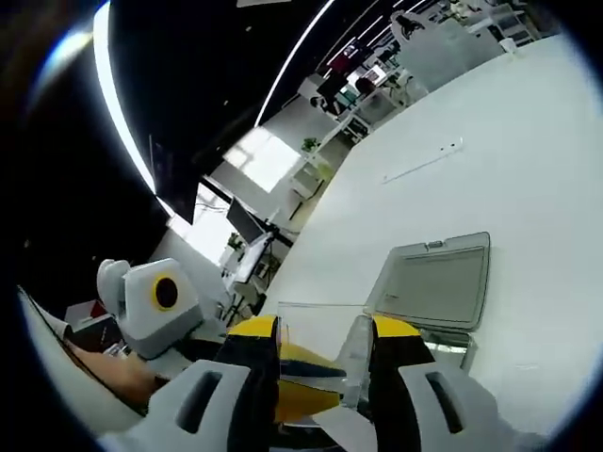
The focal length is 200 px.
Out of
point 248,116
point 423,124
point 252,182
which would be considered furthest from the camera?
point 252,182

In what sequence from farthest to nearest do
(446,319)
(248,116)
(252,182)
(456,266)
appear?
(252,182) → (248,116) → (456,266) → (446,319)

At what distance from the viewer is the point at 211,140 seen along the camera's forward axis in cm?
340.8

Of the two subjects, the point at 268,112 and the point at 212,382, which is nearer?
the point at 212,382

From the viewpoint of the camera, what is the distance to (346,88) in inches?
129.08

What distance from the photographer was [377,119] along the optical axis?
175.4 centimetres

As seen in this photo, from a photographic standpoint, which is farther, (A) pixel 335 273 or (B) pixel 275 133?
(B) pixel 275 133

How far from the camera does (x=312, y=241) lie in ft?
2.397

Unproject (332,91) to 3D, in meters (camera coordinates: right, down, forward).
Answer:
(0.282, -2.674, 3.186)

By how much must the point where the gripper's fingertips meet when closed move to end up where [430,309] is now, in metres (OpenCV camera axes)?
(0.121, 0.039, 0.066)

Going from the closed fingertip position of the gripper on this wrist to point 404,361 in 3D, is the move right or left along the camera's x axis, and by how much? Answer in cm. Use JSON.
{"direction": "right", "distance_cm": 2.3}

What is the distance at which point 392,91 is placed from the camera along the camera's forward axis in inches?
63.11

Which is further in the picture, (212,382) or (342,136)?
(342,136)

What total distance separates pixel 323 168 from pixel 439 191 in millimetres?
3898

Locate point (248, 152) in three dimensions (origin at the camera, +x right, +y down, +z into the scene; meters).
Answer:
(-1.785, -2.000, 4.640)

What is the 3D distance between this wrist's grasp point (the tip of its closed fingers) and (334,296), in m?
0.291

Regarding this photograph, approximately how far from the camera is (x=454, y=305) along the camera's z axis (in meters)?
0.168

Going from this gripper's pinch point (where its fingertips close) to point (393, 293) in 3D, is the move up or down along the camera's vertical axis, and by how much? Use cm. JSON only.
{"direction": "down", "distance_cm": 3.4}

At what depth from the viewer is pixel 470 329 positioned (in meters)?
0.122

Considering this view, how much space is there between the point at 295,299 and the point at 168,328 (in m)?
0.458

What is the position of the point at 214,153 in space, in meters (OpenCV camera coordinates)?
(-2.358, -1.730, 3.877)

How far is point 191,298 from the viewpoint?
0.133 metres

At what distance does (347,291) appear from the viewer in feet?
1.252

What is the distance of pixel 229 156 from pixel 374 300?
203.36 inches

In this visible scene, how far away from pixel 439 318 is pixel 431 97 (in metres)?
0.915

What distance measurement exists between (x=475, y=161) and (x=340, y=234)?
0.405 metres

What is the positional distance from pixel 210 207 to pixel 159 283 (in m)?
4.316
